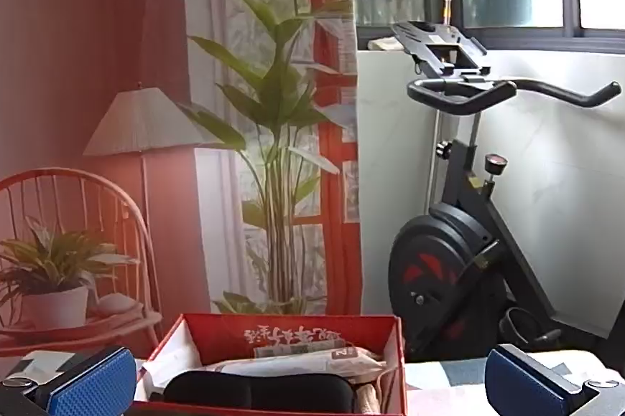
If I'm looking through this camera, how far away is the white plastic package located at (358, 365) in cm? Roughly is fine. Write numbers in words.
Sixty centimetres
